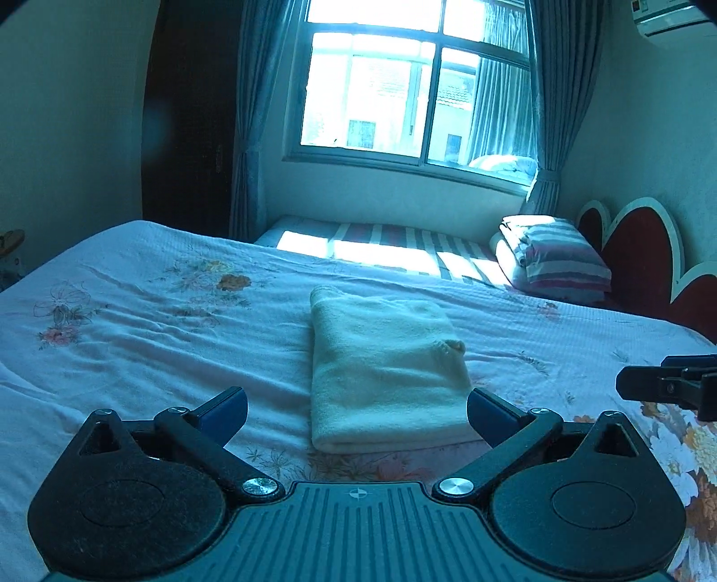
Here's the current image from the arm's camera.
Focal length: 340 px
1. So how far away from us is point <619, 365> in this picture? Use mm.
458 mm
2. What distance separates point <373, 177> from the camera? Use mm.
1948 mm
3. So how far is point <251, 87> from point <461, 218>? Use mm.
1534 mm
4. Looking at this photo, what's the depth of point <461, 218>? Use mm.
2016 mm
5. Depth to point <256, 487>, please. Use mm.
63 mm
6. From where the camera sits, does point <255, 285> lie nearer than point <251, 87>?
yep
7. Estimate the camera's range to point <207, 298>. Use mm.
492 mm
